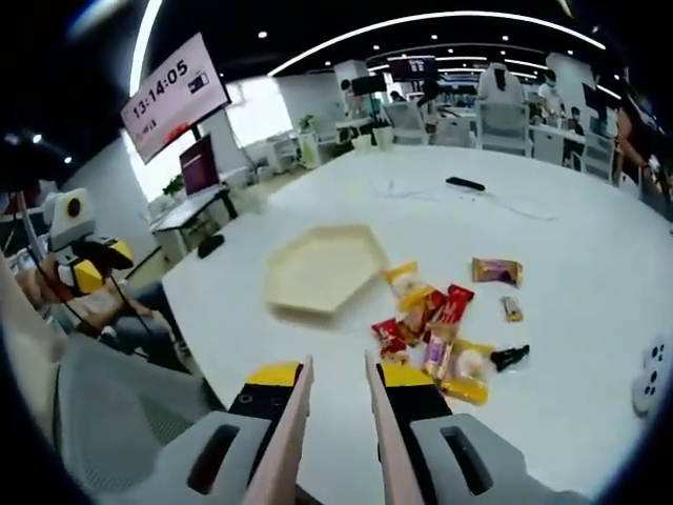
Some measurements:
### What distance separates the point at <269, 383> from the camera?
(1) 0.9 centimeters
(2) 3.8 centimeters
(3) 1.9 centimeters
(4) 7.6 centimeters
4

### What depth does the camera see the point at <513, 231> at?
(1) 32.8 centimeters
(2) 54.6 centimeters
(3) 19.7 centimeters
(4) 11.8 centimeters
1

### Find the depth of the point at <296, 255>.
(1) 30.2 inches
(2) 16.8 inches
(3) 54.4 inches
2

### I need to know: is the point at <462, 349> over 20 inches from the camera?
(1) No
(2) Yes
1

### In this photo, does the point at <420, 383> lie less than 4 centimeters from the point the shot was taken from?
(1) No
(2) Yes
1

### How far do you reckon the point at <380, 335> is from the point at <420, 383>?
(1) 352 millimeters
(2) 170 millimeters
2

